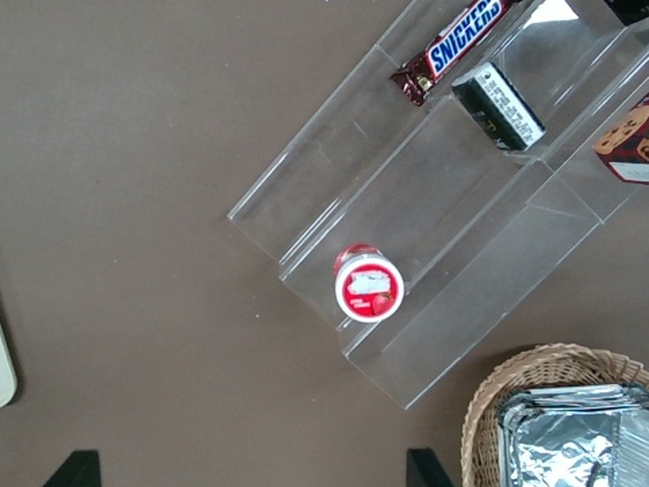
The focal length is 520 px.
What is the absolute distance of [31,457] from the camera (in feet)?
2.03

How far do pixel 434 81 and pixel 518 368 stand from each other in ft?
1.02

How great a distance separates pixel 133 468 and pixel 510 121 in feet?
1.90

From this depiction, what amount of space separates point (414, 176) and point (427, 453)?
0.47 meters

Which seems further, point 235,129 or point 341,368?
point 341,368

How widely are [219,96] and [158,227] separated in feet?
0.52

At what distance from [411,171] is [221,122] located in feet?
0.70

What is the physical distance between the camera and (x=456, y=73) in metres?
0.54

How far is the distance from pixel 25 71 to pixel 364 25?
14.45 inches

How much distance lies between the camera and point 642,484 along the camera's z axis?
0.57 meters

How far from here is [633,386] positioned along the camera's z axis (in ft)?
1.83

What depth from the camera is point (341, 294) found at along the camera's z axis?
0.42 metres

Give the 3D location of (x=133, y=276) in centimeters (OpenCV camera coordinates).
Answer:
(-22.2, 3.8, 58.8)

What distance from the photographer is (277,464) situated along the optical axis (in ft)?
2.06

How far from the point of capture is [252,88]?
0.56m

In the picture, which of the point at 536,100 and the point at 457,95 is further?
the point at 536,100

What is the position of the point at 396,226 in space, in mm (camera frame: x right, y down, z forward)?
(79, -18, 586)

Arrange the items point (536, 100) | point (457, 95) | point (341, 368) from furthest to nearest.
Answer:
point (341, 368) > point (536, 100) > point (457, 95)

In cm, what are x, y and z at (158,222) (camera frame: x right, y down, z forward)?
(-18.8, -2.4, 58.0)

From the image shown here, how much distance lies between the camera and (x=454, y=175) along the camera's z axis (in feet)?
1.89

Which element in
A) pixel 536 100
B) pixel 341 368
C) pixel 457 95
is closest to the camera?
pixel 457 95

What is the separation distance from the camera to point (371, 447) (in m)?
0.63
